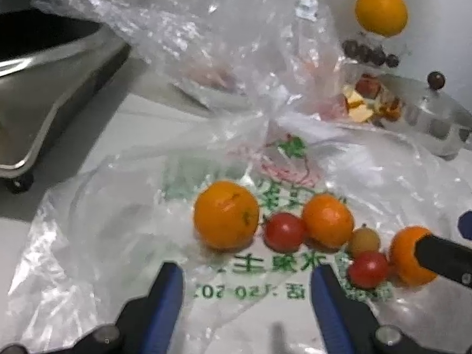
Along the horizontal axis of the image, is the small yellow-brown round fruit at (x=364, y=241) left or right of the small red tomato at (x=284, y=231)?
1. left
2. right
2.

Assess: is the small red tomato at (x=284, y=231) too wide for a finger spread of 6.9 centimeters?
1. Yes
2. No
2.

